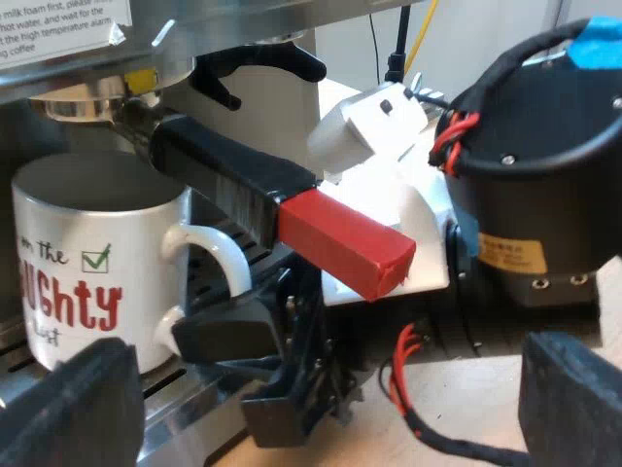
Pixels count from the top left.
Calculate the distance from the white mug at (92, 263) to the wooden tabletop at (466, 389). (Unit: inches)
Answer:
Roughly 10.0 in.
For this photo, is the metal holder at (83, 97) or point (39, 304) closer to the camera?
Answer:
The metal holder at (83, 97).
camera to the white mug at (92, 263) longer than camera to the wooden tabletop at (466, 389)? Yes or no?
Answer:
No.
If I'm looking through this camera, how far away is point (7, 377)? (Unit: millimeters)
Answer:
Roughly 308 mm.
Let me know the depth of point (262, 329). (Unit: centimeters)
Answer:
Roughly 24.8 cm.
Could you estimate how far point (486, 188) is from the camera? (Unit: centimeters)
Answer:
Roughly 19.1 cm.
